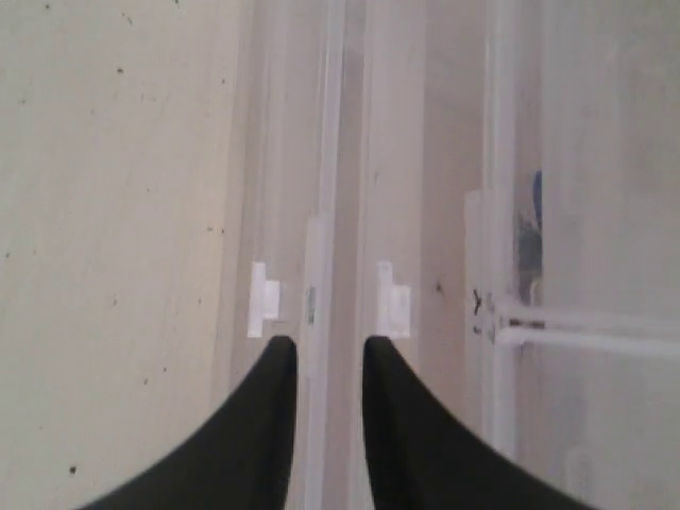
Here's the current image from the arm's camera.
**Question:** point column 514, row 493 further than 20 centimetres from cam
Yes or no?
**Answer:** No

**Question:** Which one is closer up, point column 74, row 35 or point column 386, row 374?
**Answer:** Point column 386, row 374

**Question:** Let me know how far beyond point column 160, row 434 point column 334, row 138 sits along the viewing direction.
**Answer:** 5.1 centimetres

